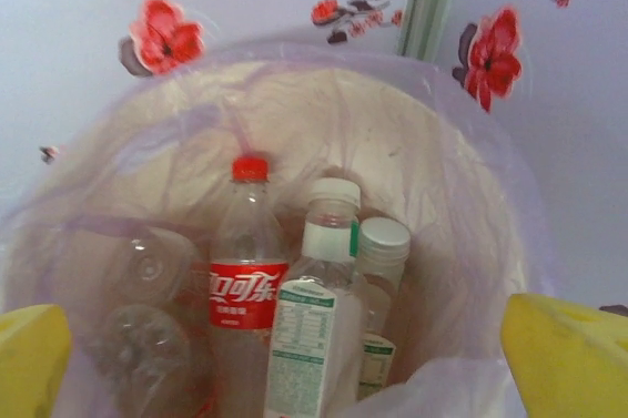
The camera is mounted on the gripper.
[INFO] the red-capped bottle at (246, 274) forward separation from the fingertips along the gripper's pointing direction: 7 in.
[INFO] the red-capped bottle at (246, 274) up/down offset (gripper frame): Down 6 in.
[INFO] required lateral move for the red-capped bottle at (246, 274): Left.
